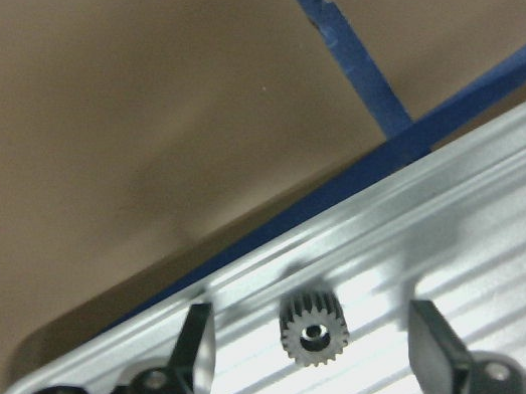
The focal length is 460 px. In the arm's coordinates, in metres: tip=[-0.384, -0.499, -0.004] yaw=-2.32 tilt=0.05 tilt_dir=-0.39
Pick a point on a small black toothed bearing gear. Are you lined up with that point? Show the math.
Small black toothed bearing gear: at (315, 334)
Going straight down, the gripper lands at: (311, 327)
Gap right in the image ≈ 0.000 m
Gap up in the image ≈ 0.003 m
Image right, in the arm's axes = (cos(yaw), sin(yaw)) = (cos(-2.32), sin(-2.32)) = (-0.681, -0.732)
Image up, in the arm's axes = (-sin(yaw), cos(yaw)) = (0.732, -0.681)
Move = gap right × image right + gap up × image up = 0.000 × (-0.681, -0.732) + 0.003 × (0.732, -0.681) = (0.002, -0.002) m
Goal = tip + move = (-0.384, -0.499) + (0.002, -0.002) = (-0.382, -0.501) m
Length of the move = √(0.002² + (-0.002)²) = 0.003 m
Lined up (within 0.02 m)? 0.003 < 0.02, so yes
